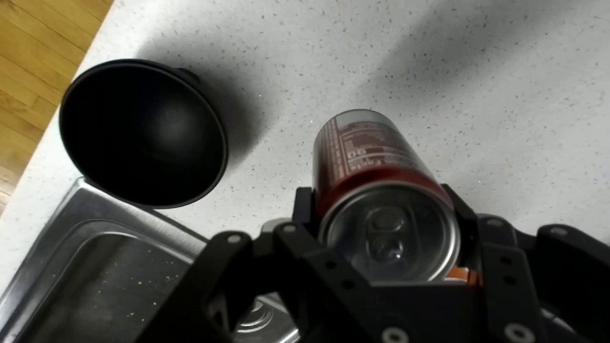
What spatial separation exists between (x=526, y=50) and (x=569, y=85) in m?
0.058

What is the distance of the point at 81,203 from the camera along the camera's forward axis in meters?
0.359

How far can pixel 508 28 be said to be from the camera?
282 millimetres

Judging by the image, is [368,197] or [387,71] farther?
[387,71]

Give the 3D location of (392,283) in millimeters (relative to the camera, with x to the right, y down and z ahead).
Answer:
(24, 32, 99)

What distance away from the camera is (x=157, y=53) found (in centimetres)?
28.1

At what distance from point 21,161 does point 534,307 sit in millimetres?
1605

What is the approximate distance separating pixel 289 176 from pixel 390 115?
11.3cm

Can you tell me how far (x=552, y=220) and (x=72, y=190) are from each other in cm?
51.0

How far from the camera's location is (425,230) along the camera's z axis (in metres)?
0.136

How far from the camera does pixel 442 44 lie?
0.286m

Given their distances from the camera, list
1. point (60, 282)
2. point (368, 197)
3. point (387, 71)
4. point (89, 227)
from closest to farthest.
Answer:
1. point (368, 197)
2. point (387, 71)
3. point (89, 227)
4. point (60, 282)

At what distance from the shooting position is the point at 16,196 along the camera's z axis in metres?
0.351

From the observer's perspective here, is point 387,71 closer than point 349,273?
No

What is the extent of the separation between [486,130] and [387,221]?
0.796 feet

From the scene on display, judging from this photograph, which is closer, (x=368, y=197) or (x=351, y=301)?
(x=351, y=301)

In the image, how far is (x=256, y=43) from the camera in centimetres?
28.0

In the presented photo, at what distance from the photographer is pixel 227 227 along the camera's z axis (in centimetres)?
37.6

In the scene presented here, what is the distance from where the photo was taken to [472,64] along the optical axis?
11.66 inches

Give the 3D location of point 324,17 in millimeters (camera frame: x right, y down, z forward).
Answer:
(13, -120, 272)

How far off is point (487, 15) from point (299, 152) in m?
0.191

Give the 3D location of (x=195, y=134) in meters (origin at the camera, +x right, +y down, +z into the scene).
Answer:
(-0.096, -0.033, 0.300)

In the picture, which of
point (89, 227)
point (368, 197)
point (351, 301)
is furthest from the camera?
point (89, 227)
